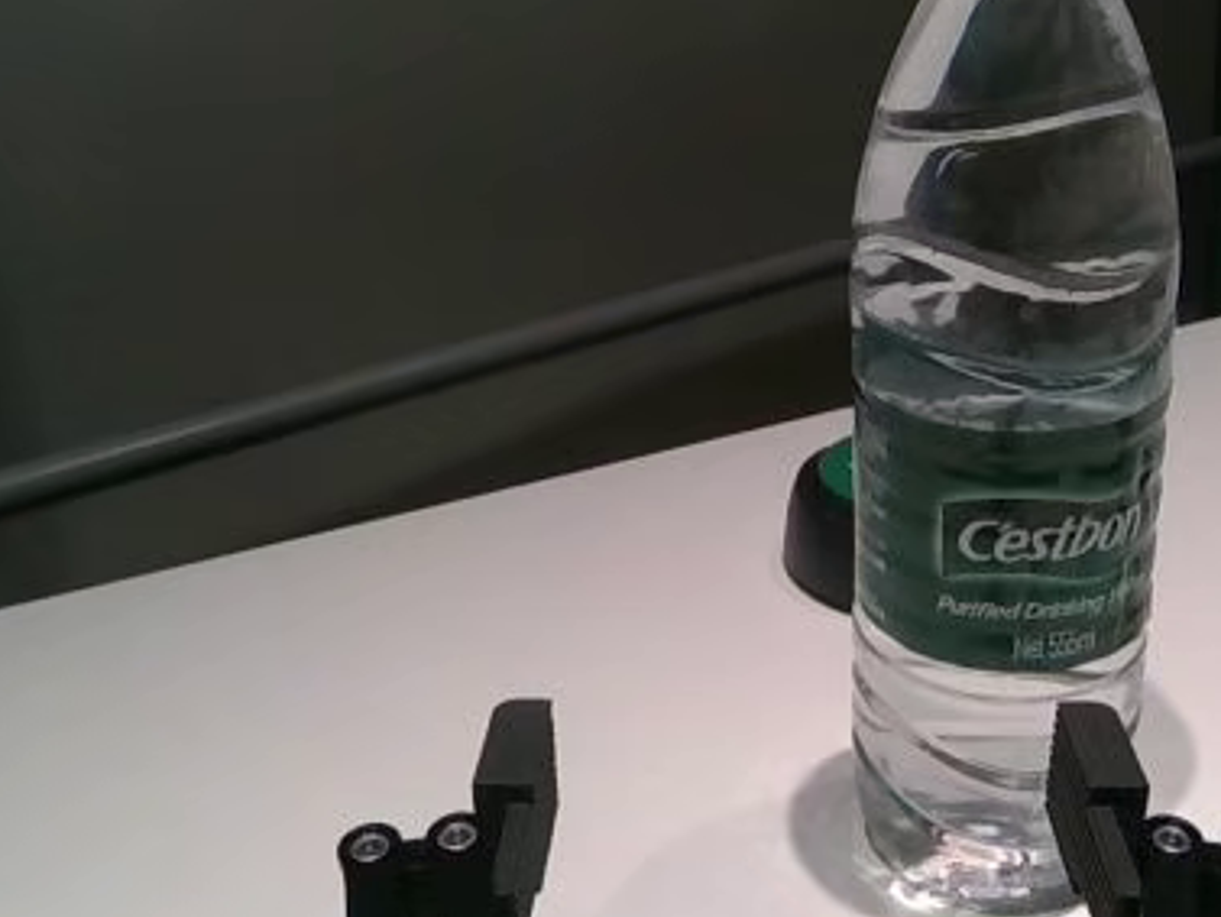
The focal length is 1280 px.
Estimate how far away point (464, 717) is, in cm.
36.9
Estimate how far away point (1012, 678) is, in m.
0.260
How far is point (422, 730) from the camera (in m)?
0.365
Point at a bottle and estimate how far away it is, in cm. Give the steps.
Location: (1018, 364)
Endpoints: (853, 358), (1170, 358)
Apparent size = 1170 - 853 = 317 px
Actual size: about 6.1 cm
Depth = focal length * actual size / apparent size = 1280 * 6.1 / 317 = 24.6 cm
